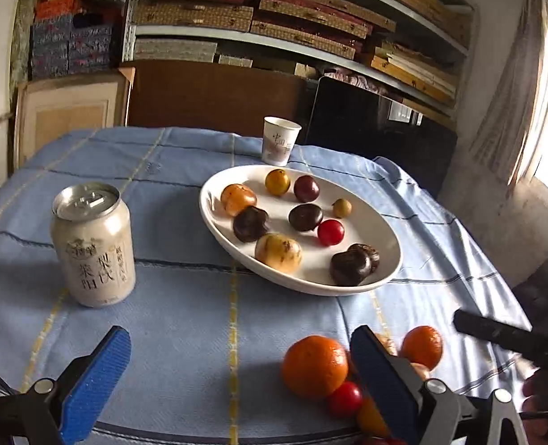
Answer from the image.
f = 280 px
depth reading for point (x=233, y=250) (inches) ... 9
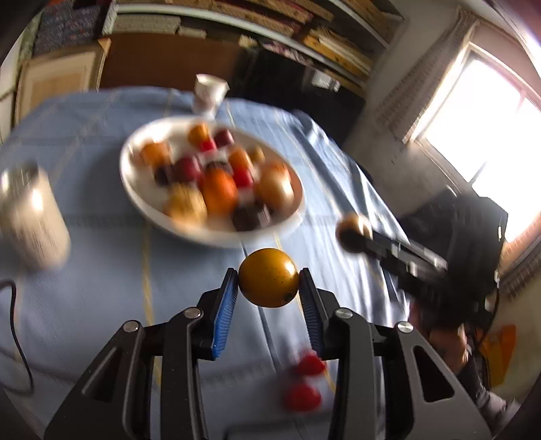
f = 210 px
depth reading for point (x=374, y=335) (inches) ... 3
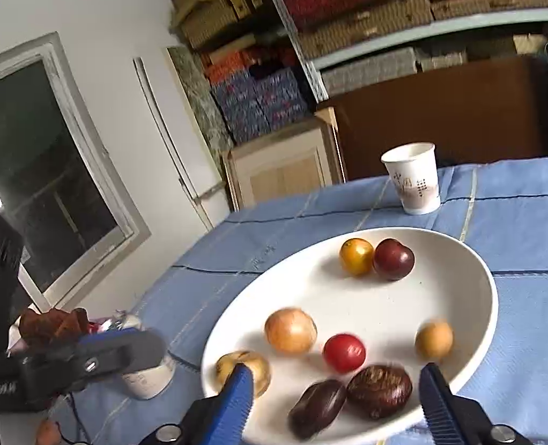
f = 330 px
depth reading for point (x=341, y=280) (inches) ... 14
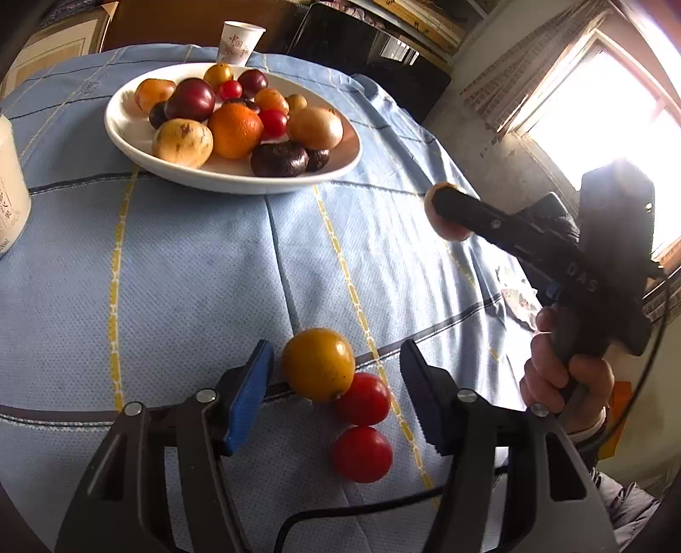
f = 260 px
depth reading for point (x=155, y=158) (inches) ... 5
